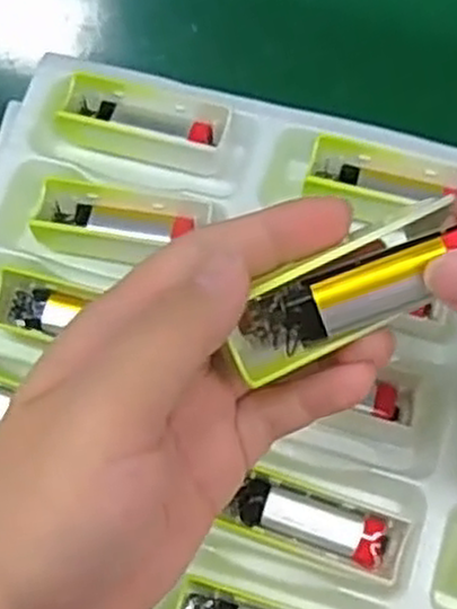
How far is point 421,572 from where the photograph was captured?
1.054 feet

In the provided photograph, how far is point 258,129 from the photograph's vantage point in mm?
399

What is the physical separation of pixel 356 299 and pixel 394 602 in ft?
0.467

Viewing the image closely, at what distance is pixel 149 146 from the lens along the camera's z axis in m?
0.402

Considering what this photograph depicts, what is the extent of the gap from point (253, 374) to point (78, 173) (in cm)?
18.6

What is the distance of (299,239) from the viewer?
9.86 inches

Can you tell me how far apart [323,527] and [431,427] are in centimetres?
6.3

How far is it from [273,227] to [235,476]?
0.078 m

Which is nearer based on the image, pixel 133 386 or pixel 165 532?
pixel 133 386

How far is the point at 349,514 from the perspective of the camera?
33.2 centimetres

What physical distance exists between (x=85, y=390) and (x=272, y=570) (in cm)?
15.9

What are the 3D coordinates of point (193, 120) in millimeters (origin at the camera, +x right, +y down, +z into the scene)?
(-17, -86, 405)

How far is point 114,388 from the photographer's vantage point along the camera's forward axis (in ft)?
0.665

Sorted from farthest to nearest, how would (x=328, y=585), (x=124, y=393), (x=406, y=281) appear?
(x=328, y=585)
(x=406, y=281)
(x=124, y=393)

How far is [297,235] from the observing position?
9.84 inches

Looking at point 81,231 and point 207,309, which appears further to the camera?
point 81,231

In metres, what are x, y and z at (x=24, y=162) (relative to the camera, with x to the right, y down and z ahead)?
(-0.094, -0.065, 0.386)

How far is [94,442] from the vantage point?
194 mm

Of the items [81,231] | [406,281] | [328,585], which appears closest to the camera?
[406,281]

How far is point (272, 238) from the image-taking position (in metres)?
0.249

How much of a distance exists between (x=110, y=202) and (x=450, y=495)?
0.196m

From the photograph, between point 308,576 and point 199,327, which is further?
point 308,576

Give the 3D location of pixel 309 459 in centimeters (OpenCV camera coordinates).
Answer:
(3.4, 6.5, 34.5)
